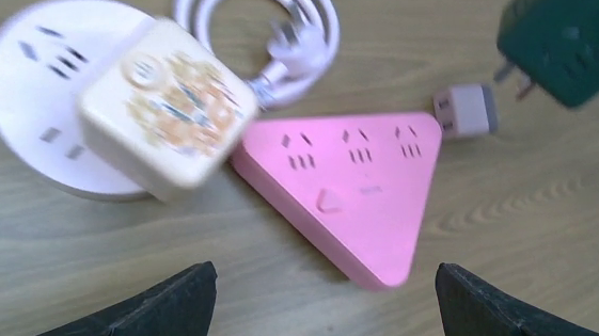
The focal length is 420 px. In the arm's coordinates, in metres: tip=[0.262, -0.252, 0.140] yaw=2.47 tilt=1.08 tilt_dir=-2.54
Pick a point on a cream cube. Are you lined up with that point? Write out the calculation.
Cream cube: pixel (164, 114)
Spot straight below the gripper: (236, 273)
Offset right in the image ≈ -0.053 m
Offset up in the image ≈ 0.063 m
Image right, in the arm's axes = (cos(yaw), sin(yaw)) = (cos(2.47), sin(2.47)) = (-0.783, 0.622)
Image up, in the arm's axes = (-sin(yaw), cos(yaw)) = (-0.622, -0.783)
Move = offset right × image right + offset up × image up = -0.053 × (-0.783, 0.622) + 0.063 × (-0.622, -0.783) = (0.002, -0.082) m
Goal = tip + move = (0.262, -0.252) + (0.002, -0.082) = (0.264, -0.334) m
Length of the move = √(0.002² + (-0.082)²) = 0.082 m
Lined up (within 0.02 m)? 0.082 ≥ 0.02, so no
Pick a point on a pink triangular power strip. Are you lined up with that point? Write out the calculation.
Pink triangular power strip: pixel (347, 178)
Spot straight below the gripper: (236, 273)
Offset right in the image ≈ 0.059 m
Offset up in the image ≈ 0.058 m
Image right, in the arm's axes = (cos(yaw), sin(yaw)) = (cos(2.47), sin(2.47)) = (-0.783, 0.622)
Image up, in the arm's axes = (-sin(yaw), cos(yaw)) = (-0.622, -0.783)
Move = offset right × image right + offset up × image up = 0.059 × (-0.783, 0.622) + 0.058 × (-0.622, -0.783) = (-0.082, -0.009) m
Goal = tip + move = (0.262, -0.252) + (-0.082, -0.009) = (0.180, -0.261) m
Length of the move = √((-0.082)² + (-0.009)²) = 0.082 m
Lined up (within 0.02 m)? 0.082 ≥ 0.02, so no
